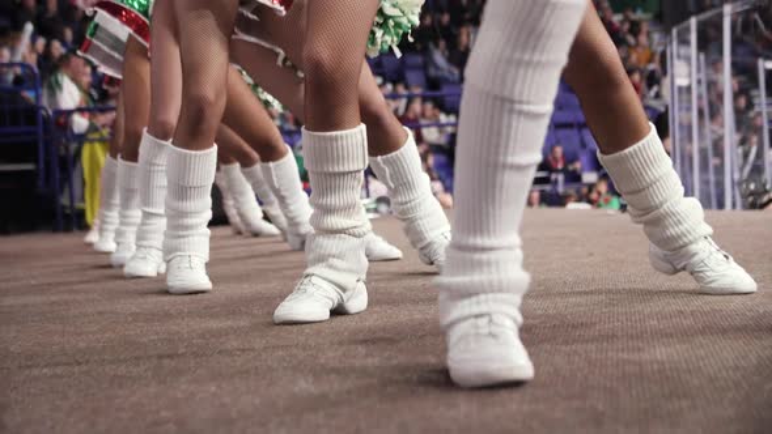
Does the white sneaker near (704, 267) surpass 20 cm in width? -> No.
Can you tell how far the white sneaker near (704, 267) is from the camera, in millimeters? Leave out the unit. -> 3032
